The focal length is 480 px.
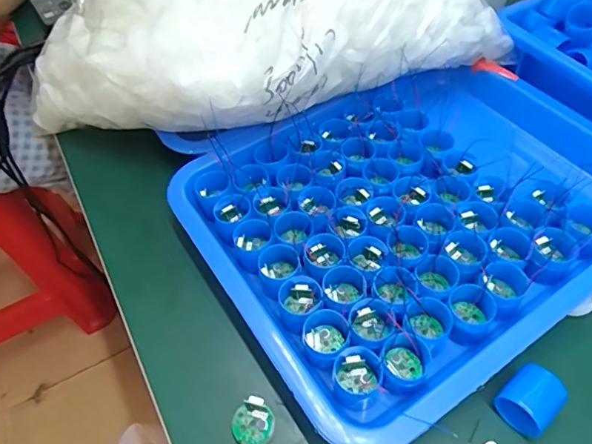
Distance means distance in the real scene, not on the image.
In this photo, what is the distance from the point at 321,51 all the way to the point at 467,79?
178 millimetres

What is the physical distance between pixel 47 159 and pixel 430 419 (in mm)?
765

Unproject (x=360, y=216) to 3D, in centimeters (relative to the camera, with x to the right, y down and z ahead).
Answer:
(4.9, -0.4, 36.4)

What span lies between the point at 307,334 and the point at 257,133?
182mm

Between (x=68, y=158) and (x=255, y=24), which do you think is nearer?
(x=255, y=24)

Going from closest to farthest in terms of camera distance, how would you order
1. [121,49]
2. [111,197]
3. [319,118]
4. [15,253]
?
[121,49] → [319,118] → [111,197] → [15,253]

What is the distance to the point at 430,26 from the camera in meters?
0.40

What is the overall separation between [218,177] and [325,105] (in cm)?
11.4

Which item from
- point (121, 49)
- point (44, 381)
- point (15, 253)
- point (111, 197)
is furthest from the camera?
point (44, 381)

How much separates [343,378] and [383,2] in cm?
27.9

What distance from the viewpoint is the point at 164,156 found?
0.43 metres

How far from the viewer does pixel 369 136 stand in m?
0.42

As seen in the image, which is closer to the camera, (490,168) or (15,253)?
(490,168)

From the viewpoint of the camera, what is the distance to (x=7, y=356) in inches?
46.16

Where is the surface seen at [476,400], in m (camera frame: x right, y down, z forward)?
(0.109, 0.108, 0.297)

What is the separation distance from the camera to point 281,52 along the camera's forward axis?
1.114 ft

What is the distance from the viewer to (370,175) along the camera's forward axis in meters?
0.39

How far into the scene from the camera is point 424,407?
0.27 m

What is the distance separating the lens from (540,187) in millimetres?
369

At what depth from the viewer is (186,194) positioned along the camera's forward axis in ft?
1.23

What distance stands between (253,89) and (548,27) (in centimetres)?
30.1

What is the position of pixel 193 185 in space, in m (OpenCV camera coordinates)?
(-0.080, -0.029, 0.381)

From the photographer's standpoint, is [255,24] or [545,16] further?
[545,16]
